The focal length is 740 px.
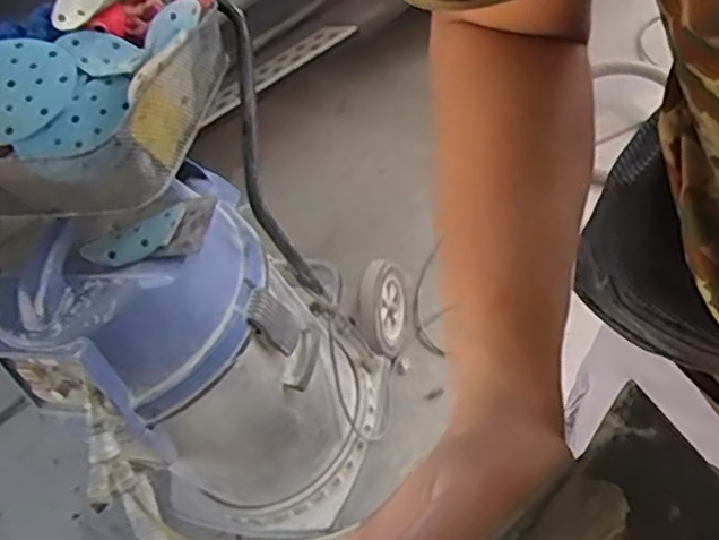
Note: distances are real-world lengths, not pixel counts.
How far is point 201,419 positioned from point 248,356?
0.11 m

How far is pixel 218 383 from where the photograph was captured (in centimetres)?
100.3

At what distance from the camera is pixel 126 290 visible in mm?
905

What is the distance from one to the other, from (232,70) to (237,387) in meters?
0.45

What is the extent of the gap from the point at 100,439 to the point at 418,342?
0.71 m

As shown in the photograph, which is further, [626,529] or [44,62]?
[44,62]

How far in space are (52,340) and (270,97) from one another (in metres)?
0.91

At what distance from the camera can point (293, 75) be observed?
66.18 inches

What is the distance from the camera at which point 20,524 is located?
161.9 cm

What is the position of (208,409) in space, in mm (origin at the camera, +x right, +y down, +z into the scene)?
(-209, 193, 1046)

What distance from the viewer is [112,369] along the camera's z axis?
36.54 inches

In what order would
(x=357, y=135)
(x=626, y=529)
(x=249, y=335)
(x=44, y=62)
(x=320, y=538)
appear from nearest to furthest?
(x=626, y=529)
(x=44, y=62)
(x=249, y=335)
(x=320, y=538)
(x=357, y=135)

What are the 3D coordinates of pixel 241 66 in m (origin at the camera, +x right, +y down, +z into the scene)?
(-0.166, -0.286, 1.034)

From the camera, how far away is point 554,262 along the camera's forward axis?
13.15 inches

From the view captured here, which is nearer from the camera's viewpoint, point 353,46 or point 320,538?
point 320,538

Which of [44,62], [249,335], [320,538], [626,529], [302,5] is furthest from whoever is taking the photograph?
[302,5]

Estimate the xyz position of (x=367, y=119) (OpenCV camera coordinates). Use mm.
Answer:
(21, -375, 1825)

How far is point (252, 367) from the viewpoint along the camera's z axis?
106.2cm

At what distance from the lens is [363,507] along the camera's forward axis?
1.30 meters

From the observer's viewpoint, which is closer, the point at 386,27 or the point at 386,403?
the point at 386,403

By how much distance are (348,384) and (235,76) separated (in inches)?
22.91

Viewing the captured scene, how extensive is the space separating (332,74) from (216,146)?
1.128ft

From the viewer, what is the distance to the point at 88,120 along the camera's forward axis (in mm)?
858
